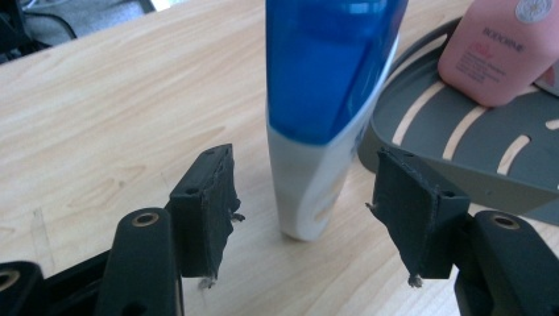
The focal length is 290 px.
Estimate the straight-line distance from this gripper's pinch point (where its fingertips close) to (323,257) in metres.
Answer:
0.100

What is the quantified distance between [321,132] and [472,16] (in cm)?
18.8

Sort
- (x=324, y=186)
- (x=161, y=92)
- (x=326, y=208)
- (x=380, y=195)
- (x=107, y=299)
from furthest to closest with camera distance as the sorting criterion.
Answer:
(x=161, y=92)
(x=326, y=208)
(x=324, y=186)
(x=380, y=195)
(x=107, y=299)

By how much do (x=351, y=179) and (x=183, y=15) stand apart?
0.268 m

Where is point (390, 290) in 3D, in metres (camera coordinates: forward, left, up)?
(0.181, -0.071, -0.084)

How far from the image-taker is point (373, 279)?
0.604 feet

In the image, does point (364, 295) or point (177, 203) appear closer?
point (177, 203)

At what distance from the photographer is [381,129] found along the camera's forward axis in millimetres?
240

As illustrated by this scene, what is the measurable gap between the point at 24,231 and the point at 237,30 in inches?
10.21

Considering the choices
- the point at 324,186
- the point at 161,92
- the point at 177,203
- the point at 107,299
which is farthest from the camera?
the point at 161,92

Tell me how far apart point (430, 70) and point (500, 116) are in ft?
0.237

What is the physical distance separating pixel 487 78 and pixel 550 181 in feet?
0.297

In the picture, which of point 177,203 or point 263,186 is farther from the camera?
point 263,186

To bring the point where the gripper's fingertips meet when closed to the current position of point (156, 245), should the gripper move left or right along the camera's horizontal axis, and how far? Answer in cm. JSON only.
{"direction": "left", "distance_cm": 3.5}

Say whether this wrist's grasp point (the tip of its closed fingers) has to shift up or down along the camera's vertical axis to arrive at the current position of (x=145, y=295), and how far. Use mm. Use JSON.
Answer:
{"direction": "down", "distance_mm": 16}

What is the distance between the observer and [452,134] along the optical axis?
23.7cm

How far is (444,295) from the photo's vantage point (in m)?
0.178

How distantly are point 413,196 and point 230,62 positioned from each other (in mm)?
247

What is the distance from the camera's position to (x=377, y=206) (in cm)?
10.8

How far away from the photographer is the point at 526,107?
24.8 centimetres

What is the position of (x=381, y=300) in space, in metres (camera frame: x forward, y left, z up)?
(0.178, -0.064, -0.089)

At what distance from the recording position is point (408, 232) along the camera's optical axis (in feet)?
0.277

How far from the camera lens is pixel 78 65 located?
0.292 m

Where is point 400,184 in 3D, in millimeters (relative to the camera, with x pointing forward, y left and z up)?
(89, -38, -8)

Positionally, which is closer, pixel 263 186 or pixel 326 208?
pixel 326 208

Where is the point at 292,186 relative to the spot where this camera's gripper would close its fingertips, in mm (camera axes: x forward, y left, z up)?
(27, 4, -6)

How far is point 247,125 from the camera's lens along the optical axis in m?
0.247
